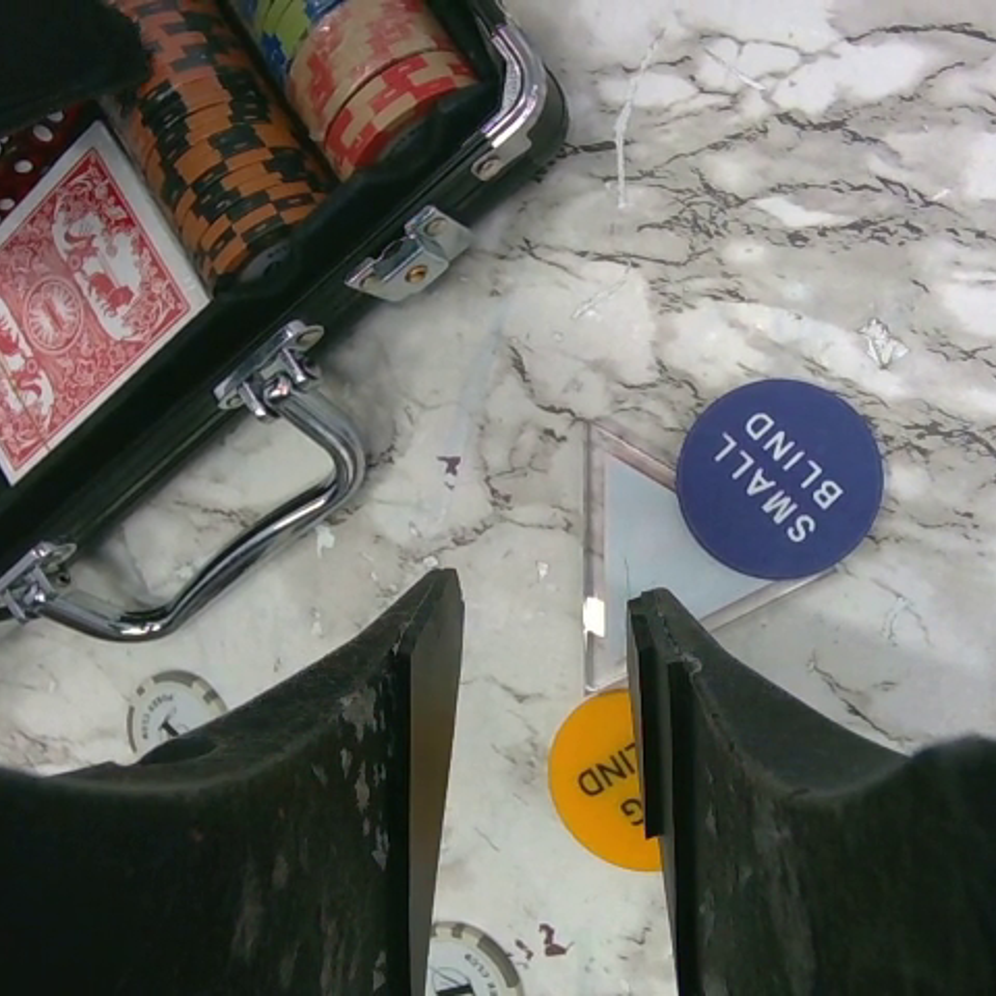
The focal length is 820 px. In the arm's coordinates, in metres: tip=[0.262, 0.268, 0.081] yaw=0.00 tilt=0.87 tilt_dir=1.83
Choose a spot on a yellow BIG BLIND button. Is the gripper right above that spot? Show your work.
Yellow BIG BLIND button: pixel (594, 756)
Where the gripper would land: (632, 570)
Gap right in the picture ~ -0.011 m
Gap up in the picture ~ -0.050 m
Picture right, in the arm's axes = (cos(yaw), sin(yaw)) = (cos(0.00), sin(0.00)) = (1.000, 0.000)
Picture up, in the arm's axes = (-sin(yaw), cos(yaw)) = (0.000, 1.000)
Move = gap right * picture right + gap up * picture up = -0.011 * (1.000, 0.000) + (-0.050) * (0.000, 1.000) = (-0.011, -0.050) m
Target = tip + move = (0.262, 0.268) + (-0.011, -0.050) = (0.251, 0.218) m
Distance to move = sqrt((-0.011)**2 + (-0.050)**2) = 0.051 m
Lined up (within 0.02 m)? 0.051 >= 0.02, so no
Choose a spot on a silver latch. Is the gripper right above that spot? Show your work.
Silver latch: pixel (436, 239)
Where the gripper would land: (632, 570)
Gap right in the picture ~ -0.040 m
Gap up in the picture ~ 0.082 m
Picture right, in the arm's axes = (cos(yaw), sin(yaw)) = (cos(0.00), sin(0.00)) = (1.000, 0.000)
Picture up, in the arm's axes = (-sin(yaw), cos(yaw)) = (0.000, 1.000)
Move = gap right * picture right + gap up * picture up = -0.040 * (1.000, 0.000) + 0.082 * (0.000, 1.000) = (-0.040, 0.082) m
Target = tip + move = (0.262, 0.268) + (-0.040, 0.082) = (0.222, 0.350) m
Distance to move = sqrt((-0.040)**2 + 0.082**2) = 0.091 m
Lined up (within 0.02 m)? 0.091 >= 0.02, so no
